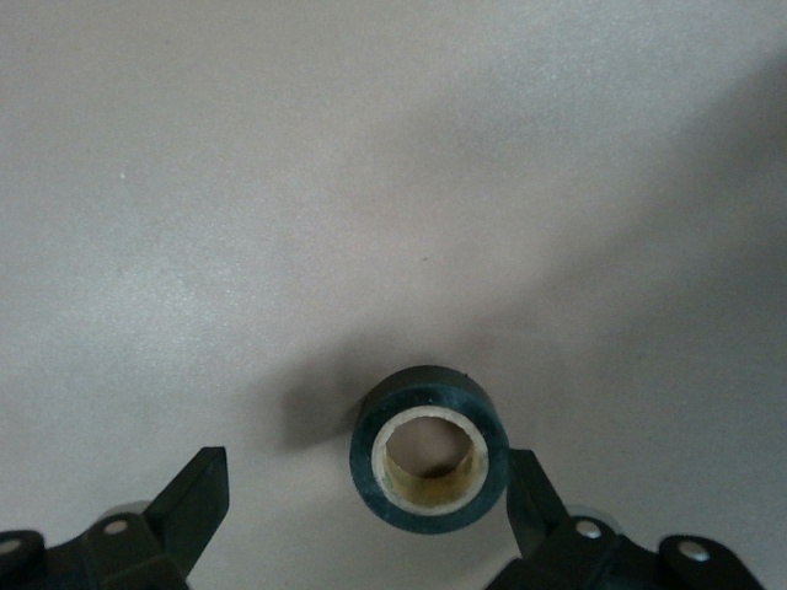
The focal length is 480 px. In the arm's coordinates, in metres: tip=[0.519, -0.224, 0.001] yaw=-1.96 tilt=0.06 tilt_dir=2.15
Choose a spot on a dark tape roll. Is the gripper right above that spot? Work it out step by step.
Dark tape roll: pixel (428, 449)
Where the gripper would land: (367, 480)
Error right in the image ≈ 0.021 m
Error up in the image ≈ 0.010 m
Image right, in the arm's axes = (cos(yaw), sin(yaw)) = (cos(-1.96), sin(-1.96)) = (-0.379, -0.925)
Image up, in the arm's axes = (-sin(yaw), cos(yaw)) = (0.925, -0.379)
Move = error right × image right + error up × image up = 0.021 × (-0.379, -0.925) + 0.010 × (0.925, -0.379) = (0.001, -0.023) m
Target = tip + move = (0.519, -0.224) + (0.001, -0.023) = (0.520, -0.247) m
Length of the move = √(0.001² + (-0.023)²) = 0.023 m
Lined up (within 0.02 m)? 0.023 ≥ 0.02, so no
